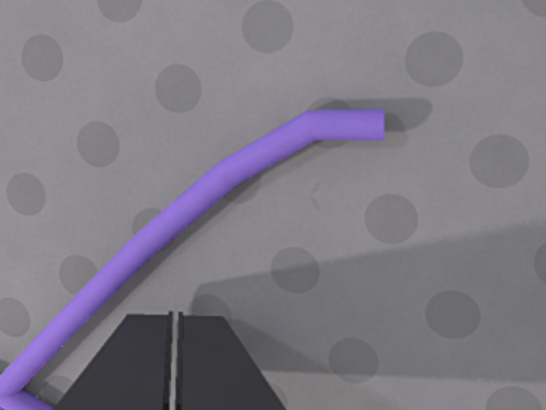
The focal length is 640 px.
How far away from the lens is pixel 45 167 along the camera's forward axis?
12.6 cm

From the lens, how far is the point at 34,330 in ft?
0.45

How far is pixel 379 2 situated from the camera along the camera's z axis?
0.351ft

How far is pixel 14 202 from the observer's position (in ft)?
0.42

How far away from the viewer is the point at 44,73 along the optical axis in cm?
12.1

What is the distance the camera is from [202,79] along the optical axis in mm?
115
